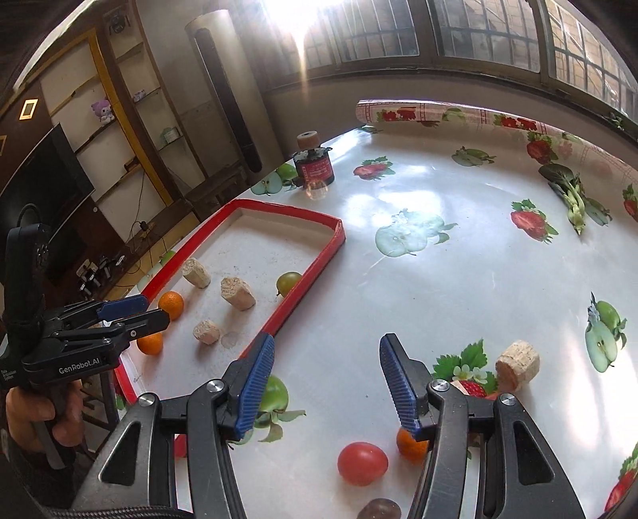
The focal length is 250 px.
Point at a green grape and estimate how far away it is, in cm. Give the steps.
Position in the image: (286, 280)
Edge pixels: (278, 292), (295, 272)
Size in pixels = sqrt((295 - 278)^2 + (292 - 272)^2) = 26 px
Physical size ≈ 2.6 cm
Depth = focal length * physical size / size in pixels = 250 * 2.6 / 26 = 25.0 cm
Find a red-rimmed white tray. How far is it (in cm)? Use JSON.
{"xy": [253, 240], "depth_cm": 32.5}
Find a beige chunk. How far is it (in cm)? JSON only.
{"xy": [235, 290], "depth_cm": 23.2}
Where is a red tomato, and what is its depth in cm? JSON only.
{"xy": [362, 462], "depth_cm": 11.8}
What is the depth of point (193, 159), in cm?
165.7
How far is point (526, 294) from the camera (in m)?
0.18
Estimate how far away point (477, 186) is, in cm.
30.2
